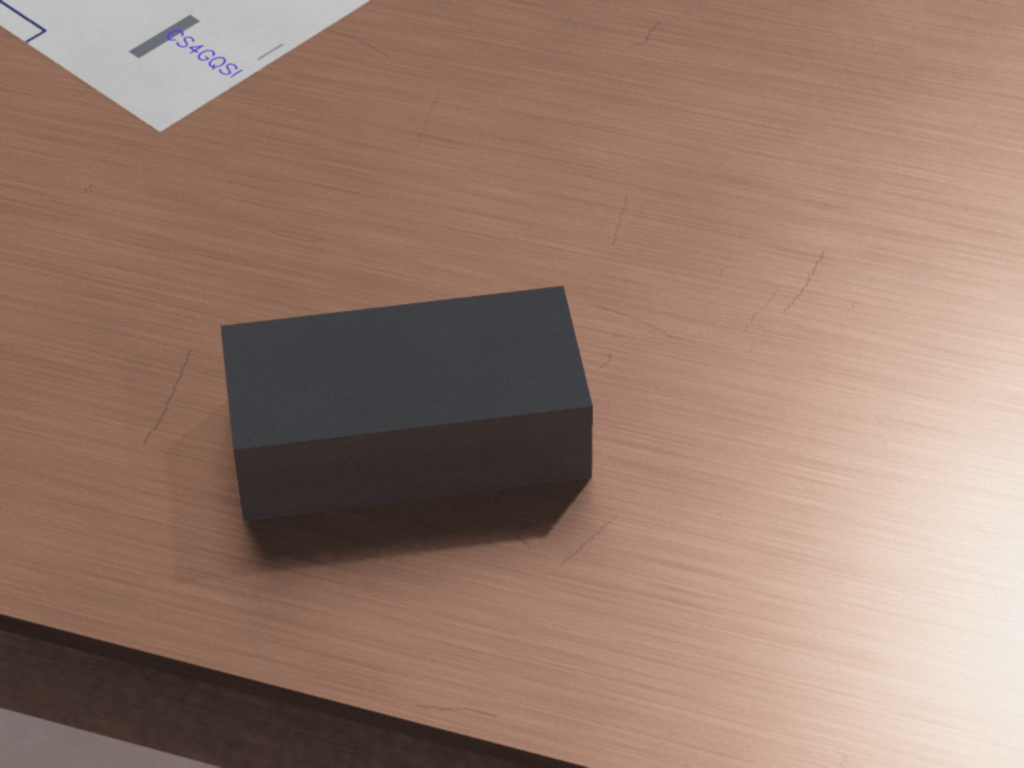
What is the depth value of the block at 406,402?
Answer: 19 inches
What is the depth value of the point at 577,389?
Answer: 19 inches
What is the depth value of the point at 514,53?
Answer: 23 inches
